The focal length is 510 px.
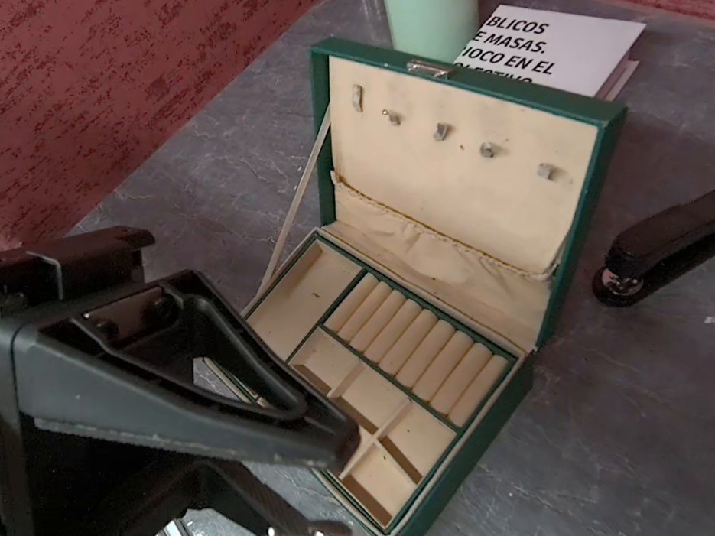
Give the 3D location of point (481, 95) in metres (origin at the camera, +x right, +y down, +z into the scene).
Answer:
(0.078, -0.106, 0.363)

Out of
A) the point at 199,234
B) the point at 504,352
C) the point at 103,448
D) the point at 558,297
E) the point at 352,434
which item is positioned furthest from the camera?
the point at 199,234

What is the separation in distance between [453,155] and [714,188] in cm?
26.1

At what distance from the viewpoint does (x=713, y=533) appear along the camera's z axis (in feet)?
1.25

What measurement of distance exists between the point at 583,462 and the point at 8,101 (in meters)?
0.75

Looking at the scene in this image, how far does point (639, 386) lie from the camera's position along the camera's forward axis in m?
0.44

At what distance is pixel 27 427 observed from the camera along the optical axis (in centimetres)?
11.7

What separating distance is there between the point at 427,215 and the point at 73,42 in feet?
1.79

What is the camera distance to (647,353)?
450 mm

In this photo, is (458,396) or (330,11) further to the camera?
(330,11)

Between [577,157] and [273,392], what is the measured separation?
10.82 inches

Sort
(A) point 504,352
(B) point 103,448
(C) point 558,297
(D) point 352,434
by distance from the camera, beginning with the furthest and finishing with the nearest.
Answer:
(A) point 504,352
(C) point 558,297
(B) point 103,448
(D) point 352,434

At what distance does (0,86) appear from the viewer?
0.61 meters

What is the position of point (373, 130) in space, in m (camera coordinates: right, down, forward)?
(0.009, -0.107, 0.440)

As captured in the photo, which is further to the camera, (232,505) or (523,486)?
(523,486)

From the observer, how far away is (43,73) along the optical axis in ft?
2.10

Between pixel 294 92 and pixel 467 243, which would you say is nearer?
pixel 467 243

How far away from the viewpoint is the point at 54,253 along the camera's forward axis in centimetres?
13.3

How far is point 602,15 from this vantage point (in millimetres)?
665

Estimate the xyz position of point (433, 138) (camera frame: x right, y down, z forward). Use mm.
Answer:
(53, -91, 405)

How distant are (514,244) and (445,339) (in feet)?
0.29

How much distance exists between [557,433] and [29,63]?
2.369 ft

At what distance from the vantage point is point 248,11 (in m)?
0.82
